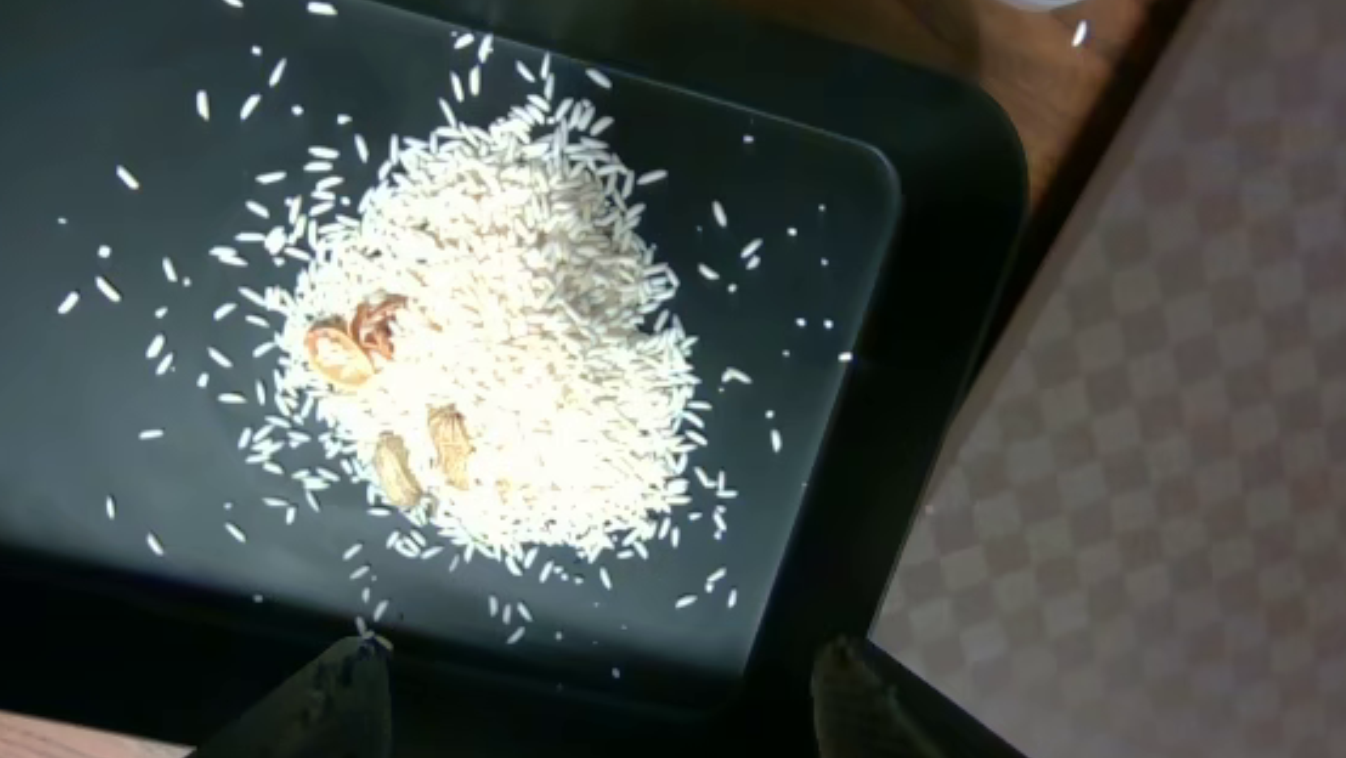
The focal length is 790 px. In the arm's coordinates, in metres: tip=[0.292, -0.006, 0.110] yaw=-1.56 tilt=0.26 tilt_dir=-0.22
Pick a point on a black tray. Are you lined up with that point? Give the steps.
Black tray: pixel (15, 613)
Spot straight below the gripper: (566, 445)
Error right in the picture ≈ -0.142 m
Error up in the picture ≈ -0.045 m
Picture right, in the arm's axes = (cos(yaw), sin(yaw)) = (cos(-1.56), sin(-1.56)) = (0.011, -1.000)
Picture up, in the arm's axes = (-sin(yaw), cos(yaw)) = (1.000, 0.011)
Move = error right · picture right + error up · picture up = -0.142 · (0.011, -1.000) + (-0.045) · (1.000, 0.011) = (-0.047, 0.142) m
New position = tip + move = (0.292, -0.006) + (-0.047, 0.142) = (0.245, 0.136) m
Distance to move = √((-0.047)² + 0.142²) = 0.150 m
Lined up (within 0.02 m)? 0.150 ≥ 0.02, so no
